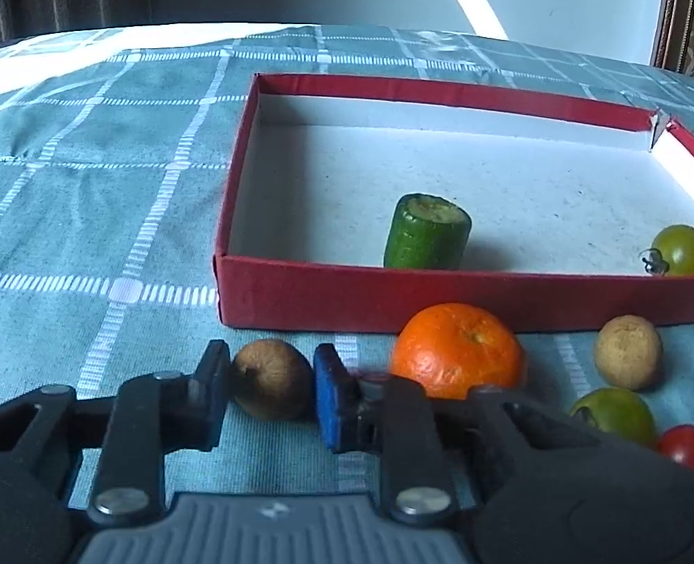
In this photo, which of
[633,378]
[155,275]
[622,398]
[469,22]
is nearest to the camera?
[622,398]

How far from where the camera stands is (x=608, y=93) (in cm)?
44.5

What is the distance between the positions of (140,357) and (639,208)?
285 millimetres

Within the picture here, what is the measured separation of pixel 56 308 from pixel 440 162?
0.215m

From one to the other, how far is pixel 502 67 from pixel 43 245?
44.8 centimetres

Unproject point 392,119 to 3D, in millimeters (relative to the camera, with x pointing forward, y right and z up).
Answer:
(313, 31, 102)

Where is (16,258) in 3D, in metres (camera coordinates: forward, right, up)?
(0.195, -0.147, 0.008)

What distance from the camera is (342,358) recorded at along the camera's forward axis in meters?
0.178

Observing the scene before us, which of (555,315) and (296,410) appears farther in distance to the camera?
(555,315)

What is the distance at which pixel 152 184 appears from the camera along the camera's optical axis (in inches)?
9.81

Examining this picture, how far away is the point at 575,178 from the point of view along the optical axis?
0.968ft

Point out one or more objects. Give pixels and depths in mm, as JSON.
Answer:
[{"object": "green tomato", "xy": [680, 249], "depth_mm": 207}, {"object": "red tray", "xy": [494, 295], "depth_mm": 171}, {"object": "small brown fruit", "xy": [272, 379], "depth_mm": 140}, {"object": "tan round fruit", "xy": [629, 351], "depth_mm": 164}]

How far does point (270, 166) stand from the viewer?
0.268m

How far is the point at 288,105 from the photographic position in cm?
30.3

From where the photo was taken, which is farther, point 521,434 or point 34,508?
point 521,434

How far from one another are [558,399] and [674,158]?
260 millimetres

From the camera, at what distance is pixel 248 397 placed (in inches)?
5.52

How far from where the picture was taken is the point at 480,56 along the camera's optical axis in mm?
499
